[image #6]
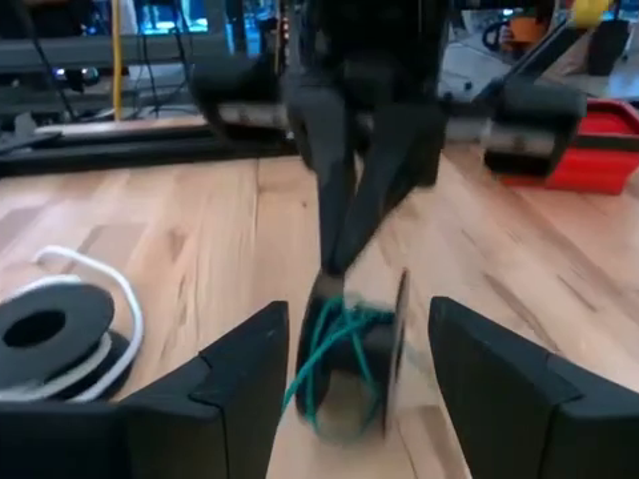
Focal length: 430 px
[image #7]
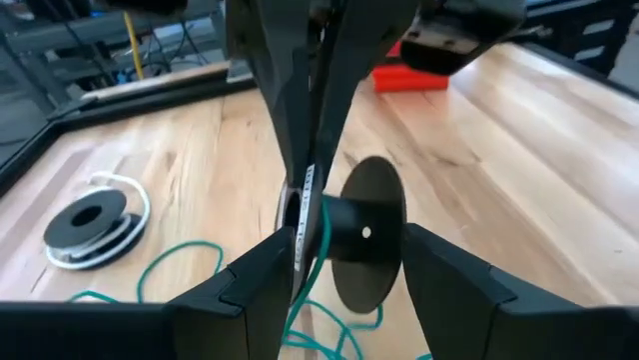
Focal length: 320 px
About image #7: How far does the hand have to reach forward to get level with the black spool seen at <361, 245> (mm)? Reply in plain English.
Approx. 18 millimeters.
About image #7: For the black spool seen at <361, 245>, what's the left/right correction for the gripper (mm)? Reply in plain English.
6 millimeters to the right.
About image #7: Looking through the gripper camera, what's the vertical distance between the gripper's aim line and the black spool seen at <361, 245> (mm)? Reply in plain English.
A correction of 13 millimeters down.
